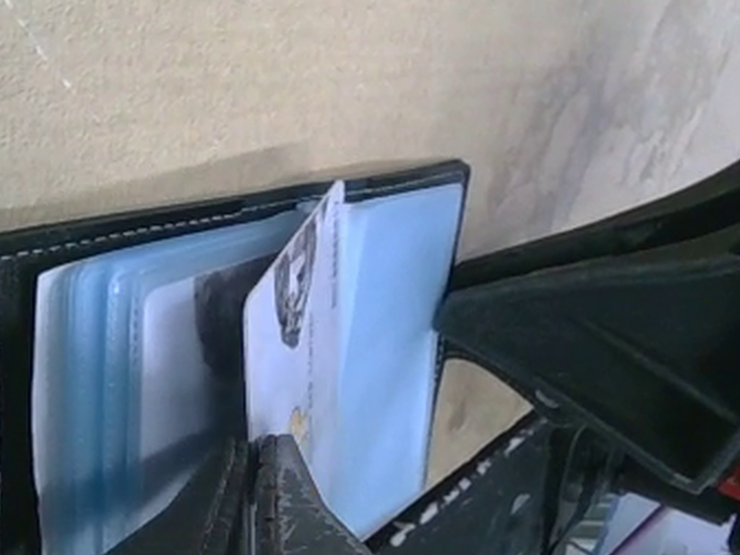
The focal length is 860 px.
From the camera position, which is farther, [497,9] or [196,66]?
[497,9]

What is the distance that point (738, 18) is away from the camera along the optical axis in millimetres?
485

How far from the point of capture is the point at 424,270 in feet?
0.736

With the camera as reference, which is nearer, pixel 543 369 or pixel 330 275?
pixel 330 275

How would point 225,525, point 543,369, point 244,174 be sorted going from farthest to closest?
point 543,369 > point 244,174 > point 225,525

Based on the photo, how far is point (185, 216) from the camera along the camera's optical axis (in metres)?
0.149

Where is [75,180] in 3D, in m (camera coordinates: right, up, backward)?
(-0.046, 0.015, -0.131)

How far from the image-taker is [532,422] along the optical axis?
1.189 ft

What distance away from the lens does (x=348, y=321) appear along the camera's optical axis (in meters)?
0.193

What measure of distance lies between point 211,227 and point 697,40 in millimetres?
347

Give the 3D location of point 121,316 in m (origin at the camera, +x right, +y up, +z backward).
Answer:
(-0.039, -0.006, -0.132)

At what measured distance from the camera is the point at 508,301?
8.99 inches

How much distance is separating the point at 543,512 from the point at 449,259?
0.689ft

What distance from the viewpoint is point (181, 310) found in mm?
140

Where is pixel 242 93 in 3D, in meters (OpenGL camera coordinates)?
(-0.024, 0.034, -0.159)

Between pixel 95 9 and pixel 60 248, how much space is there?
0.119 ft

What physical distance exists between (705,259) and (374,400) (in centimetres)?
8.5

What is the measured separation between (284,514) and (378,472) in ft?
0.437

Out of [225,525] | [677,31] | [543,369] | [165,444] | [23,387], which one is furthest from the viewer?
[677,31]

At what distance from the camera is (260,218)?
163mm

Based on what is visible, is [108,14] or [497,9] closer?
[108,14]

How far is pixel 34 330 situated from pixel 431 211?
11.9cm

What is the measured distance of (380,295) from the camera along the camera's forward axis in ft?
0.676
